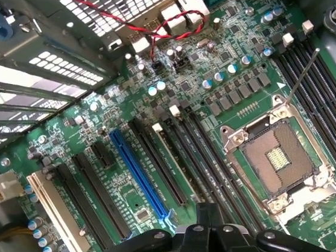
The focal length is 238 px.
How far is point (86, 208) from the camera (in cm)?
22.0
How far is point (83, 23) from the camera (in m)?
0.159
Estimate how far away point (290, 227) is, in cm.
21.9
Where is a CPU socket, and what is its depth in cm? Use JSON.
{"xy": [277, 158], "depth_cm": 22.0}
